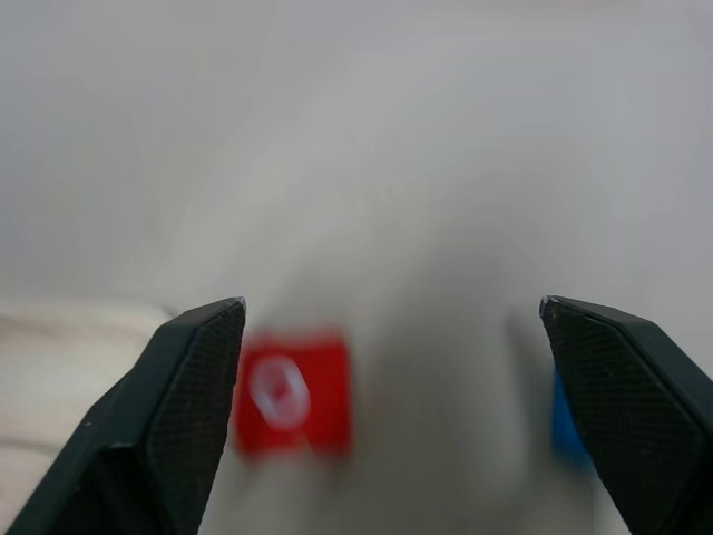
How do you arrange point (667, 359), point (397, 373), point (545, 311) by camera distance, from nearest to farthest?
point (667, 359) < point (545, 311) < point (397, 373)

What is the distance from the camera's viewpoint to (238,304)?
0.316ft

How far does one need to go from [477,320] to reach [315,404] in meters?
0.053

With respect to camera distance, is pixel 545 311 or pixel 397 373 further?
pixel 397 373

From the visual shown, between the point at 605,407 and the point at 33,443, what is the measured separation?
136 mm

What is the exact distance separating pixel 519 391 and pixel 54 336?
0.138 m

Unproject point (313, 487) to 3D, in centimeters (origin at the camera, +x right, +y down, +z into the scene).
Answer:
(-0.9, 5.3, 10.5)

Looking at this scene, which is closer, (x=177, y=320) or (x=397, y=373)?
(x=177, y=320)

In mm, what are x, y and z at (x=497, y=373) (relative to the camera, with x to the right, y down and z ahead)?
(41, 30, 122)

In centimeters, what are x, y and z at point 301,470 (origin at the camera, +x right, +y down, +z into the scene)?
(-1.2, 5.0, 10.7)

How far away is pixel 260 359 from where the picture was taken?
124 mm

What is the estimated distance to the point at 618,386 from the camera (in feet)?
0.236

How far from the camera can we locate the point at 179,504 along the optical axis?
0.063 meters

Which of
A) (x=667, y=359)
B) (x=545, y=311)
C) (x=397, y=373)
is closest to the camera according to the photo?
(x=667, y=359)

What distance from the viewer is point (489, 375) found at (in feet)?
0.401

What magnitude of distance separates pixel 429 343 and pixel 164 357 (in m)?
0.080

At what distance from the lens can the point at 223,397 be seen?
8.3 centimetres

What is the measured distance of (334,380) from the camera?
120 mm

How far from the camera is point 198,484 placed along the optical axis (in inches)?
2.76

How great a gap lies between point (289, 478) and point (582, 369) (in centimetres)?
7.1

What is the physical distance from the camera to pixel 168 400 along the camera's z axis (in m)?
0.061

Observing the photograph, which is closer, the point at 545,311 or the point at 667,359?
the point at 667,359

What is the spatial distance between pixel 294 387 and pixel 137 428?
0.065m
